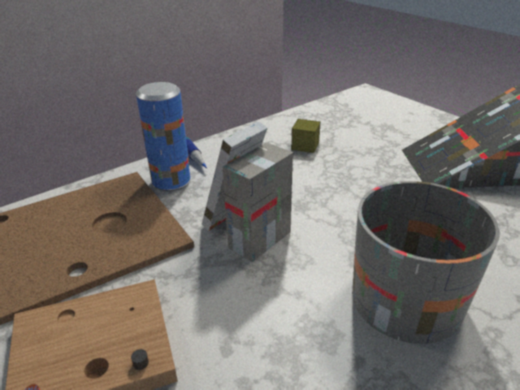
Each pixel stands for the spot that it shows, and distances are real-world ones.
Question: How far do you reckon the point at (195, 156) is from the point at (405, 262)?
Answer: about 383 mm

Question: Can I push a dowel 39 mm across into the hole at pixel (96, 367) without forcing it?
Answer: nope

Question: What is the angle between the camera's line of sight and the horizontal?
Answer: about 34°

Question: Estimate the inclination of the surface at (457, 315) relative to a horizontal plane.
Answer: about 86°

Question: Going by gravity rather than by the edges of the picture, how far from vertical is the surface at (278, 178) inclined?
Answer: about 0°

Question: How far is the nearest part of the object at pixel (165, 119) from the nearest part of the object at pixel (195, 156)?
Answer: about 22 mm

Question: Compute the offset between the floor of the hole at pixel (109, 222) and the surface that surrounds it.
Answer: about 6 mm

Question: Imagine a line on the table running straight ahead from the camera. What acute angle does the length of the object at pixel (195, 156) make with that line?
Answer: about 27°

